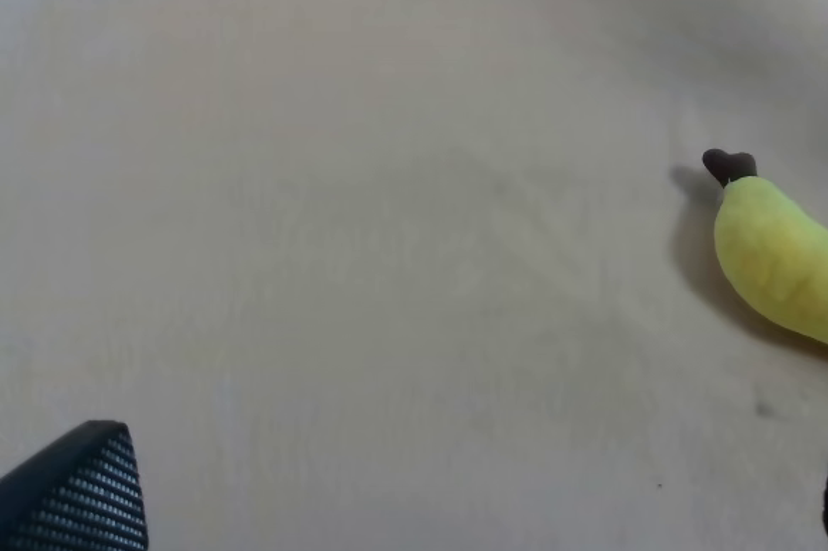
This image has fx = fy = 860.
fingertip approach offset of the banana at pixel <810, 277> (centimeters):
26
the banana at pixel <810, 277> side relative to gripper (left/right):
right
